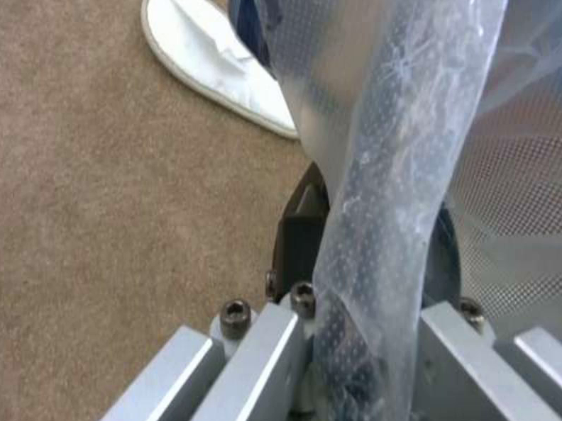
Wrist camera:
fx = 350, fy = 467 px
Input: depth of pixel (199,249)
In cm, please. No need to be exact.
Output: Roughly 42 centimeters from the viewpoint.
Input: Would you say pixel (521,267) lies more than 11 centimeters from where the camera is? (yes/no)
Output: yes
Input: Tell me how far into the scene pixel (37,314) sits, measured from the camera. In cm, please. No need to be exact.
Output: Somewhere near 35 centimeters.
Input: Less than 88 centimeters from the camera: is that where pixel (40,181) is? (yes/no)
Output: yes
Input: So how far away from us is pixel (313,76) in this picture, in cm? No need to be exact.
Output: Roughly 11 centimeters from the viewpoint.
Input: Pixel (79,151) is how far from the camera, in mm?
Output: 418 millimeters or so.
